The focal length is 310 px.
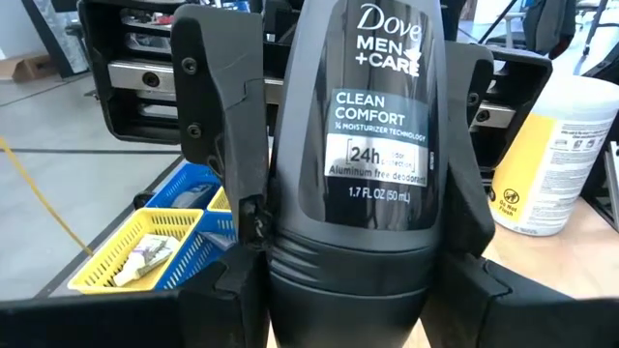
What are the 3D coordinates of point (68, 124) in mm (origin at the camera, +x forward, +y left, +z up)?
(3440, 2706, 588)

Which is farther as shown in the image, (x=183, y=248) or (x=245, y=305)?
(x=183, y=248)

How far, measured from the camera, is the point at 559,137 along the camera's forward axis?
38.4 centimetres

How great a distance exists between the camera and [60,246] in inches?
68.84

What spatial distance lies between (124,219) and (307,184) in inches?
86.42

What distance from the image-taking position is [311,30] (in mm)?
73

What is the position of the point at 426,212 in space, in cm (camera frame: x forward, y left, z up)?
(7.3, -2.7, -0.8)

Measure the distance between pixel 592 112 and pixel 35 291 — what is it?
209.7cm

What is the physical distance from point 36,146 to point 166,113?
3831 millimetres

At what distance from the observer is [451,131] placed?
8.8cm

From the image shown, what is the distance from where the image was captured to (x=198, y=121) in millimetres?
116

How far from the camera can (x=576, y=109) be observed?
0.36m

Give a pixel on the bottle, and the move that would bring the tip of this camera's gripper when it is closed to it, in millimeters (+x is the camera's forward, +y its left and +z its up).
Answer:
[372, 164], offset (-41, -3, 22)

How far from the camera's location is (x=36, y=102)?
4.17 meters

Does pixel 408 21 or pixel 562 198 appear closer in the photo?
pixel 408 21

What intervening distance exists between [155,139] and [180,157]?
267.2cm

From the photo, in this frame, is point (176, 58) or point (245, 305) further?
point (176, 58)

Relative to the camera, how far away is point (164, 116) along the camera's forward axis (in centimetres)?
13.9
